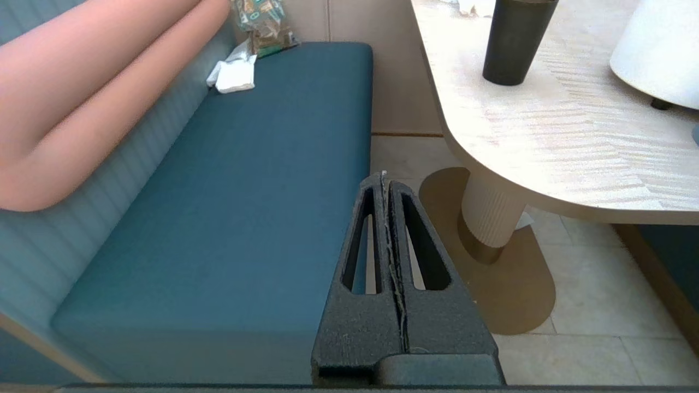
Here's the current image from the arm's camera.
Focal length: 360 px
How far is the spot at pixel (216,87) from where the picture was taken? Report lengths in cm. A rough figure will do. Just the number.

110

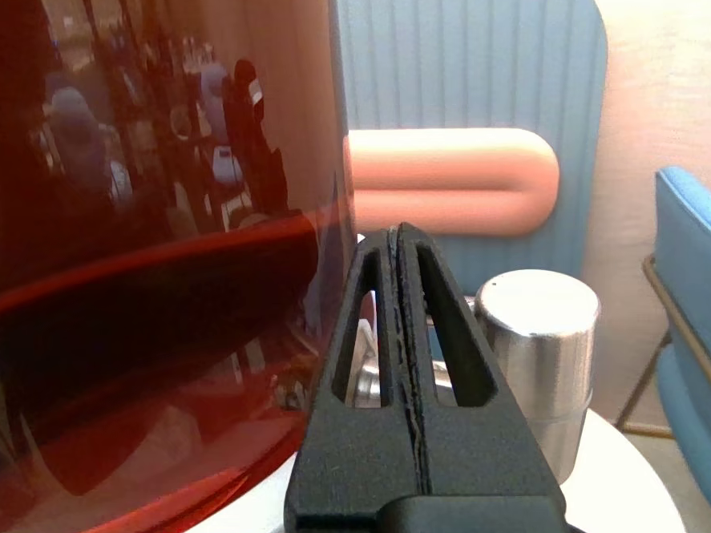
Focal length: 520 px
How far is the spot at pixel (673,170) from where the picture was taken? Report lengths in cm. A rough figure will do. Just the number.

76

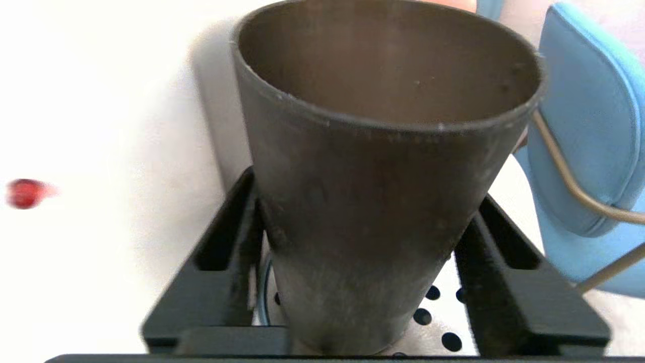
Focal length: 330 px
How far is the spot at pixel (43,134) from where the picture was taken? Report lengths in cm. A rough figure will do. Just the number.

9

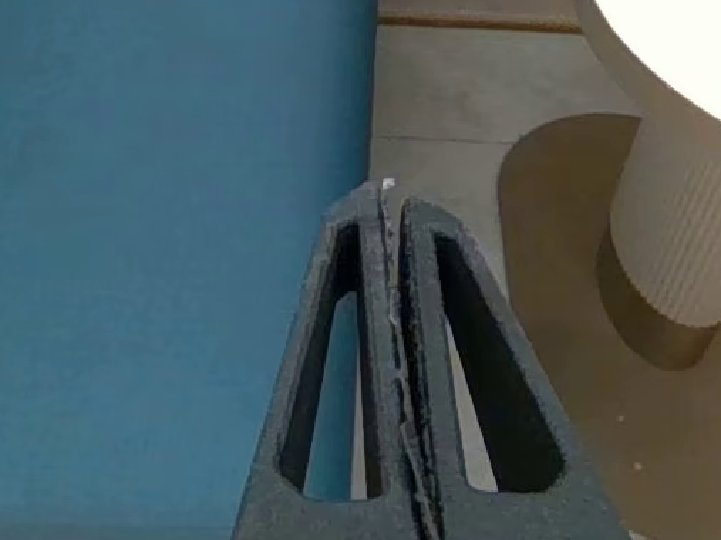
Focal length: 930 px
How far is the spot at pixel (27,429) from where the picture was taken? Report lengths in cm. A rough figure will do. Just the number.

58

